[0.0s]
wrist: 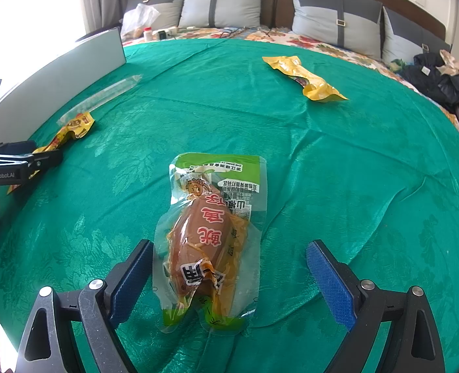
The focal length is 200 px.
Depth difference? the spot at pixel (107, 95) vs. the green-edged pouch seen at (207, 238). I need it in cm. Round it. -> Around 14 centimeters, I think.
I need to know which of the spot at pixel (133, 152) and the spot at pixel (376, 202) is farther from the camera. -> I think the spot at pixel (133, 152).
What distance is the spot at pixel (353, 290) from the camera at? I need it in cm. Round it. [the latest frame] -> Roughly 6 centimeters.
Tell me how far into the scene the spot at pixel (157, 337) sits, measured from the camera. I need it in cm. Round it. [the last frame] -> It's about 8 centimeters away.
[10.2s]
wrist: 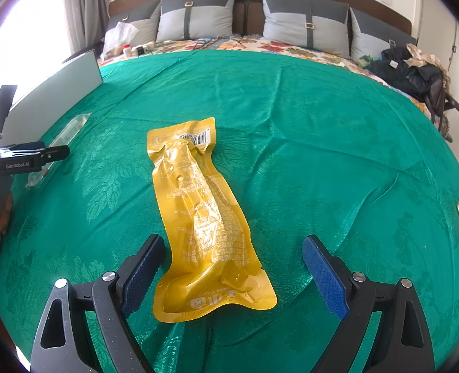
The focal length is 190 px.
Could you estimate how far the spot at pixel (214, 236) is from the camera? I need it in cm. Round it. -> Depth: 10 centimeters.
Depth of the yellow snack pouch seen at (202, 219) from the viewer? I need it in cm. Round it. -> Its depth is about 11 centimeters.
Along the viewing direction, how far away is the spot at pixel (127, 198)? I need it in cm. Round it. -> I'd say 14 centimeters.
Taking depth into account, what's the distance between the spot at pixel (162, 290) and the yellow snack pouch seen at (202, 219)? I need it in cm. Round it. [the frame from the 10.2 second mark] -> Roughly 5 centimeters.
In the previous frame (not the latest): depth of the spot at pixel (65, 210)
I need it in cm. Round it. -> Approximately 13 centimeters.
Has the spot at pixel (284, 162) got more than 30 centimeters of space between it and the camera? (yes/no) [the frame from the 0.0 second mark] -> no
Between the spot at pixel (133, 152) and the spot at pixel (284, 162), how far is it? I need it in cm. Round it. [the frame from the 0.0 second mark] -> Roughly 14 centimeters.
